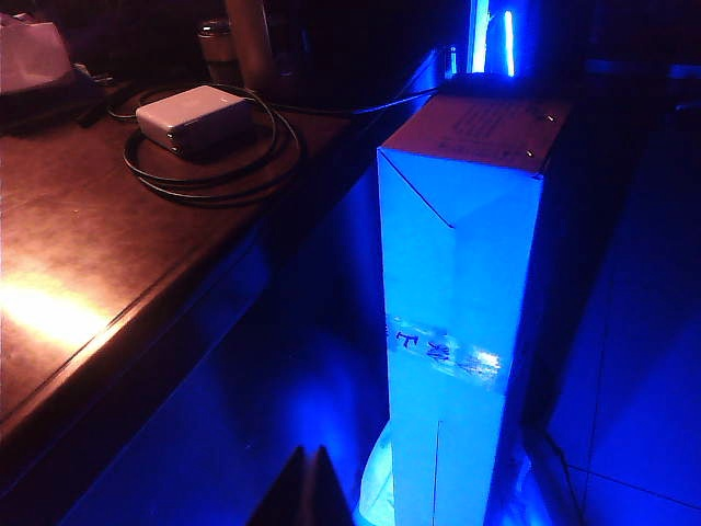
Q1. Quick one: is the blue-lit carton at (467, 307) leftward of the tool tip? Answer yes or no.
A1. No.

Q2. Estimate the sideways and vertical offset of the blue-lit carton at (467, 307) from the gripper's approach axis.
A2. Right 0.090 m, then down 0.153 m.

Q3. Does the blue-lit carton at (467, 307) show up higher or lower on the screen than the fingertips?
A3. Higher.

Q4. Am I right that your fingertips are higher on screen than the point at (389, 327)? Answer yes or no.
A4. No.

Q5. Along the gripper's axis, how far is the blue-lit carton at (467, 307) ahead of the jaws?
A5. 0.254 m.

